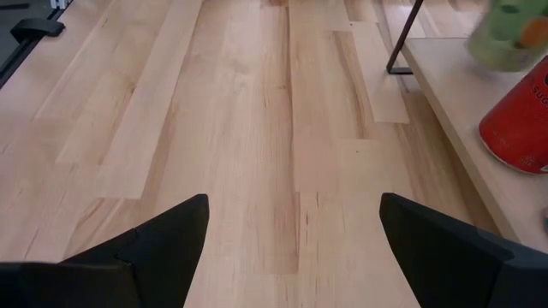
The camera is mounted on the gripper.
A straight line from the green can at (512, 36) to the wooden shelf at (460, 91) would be 5.8 cm long.
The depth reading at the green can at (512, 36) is 24.5 cm.
